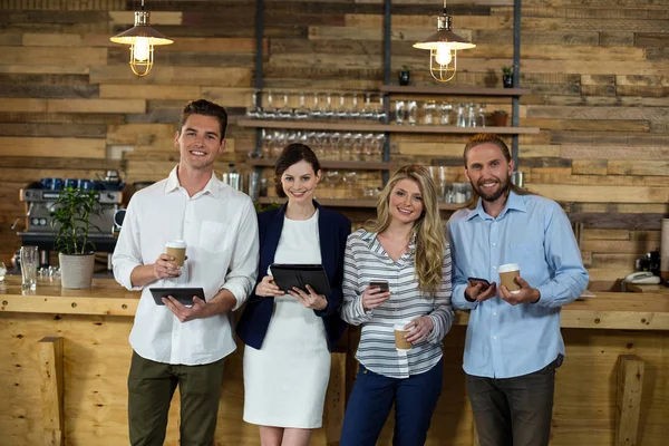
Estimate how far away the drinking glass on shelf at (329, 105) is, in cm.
617.6
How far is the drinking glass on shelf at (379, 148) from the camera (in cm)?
626.6
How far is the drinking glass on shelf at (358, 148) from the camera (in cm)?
624.4
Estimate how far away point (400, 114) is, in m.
6.273
